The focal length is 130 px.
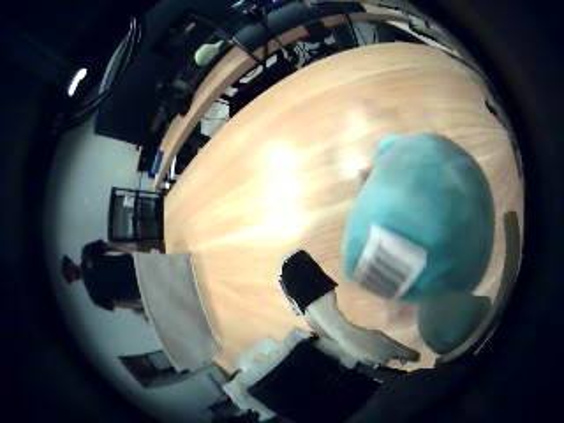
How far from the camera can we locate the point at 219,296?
245 millimetres

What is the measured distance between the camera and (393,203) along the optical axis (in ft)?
0.153

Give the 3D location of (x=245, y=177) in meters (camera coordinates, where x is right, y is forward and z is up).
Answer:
(-0.059, 0.219, 0.053)

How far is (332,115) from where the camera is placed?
0.145 meters

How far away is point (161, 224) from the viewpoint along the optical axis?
5.904ft

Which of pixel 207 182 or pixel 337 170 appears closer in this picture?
pixel 337 170

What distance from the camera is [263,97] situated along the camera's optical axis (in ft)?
0.712

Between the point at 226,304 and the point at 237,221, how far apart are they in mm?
187

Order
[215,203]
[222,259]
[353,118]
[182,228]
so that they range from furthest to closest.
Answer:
[182,228]
[215,203]
[222,259]
[353,118]

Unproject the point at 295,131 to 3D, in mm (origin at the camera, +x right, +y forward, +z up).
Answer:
(21, 174, 110)

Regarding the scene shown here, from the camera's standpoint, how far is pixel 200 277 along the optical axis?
295 mm

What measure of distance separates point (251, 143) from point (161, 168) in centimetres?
53.8

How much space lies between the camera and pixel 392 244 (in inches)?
1.63

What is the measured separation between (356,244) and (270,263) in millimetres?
137

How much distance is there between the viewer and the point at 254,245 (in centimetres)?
19.7

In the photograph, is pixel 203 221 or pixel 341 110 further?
pixel 203 221

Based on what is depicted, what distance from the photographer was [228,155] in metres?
0.255

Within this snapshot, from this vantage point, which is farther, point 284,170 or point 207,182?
point 207,182

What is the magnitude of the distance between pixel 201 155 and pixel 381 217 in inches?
16.56

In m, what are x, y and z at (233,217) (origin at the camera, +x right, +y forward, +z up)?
(-0.083, 0.228, -0.017)

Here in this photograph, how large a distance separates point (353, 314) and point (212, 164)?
379mm

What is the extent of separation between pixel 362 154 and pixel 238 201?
19.6cm

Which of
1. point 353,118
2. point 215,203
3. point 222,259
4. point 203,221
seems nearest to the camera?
point 353,118
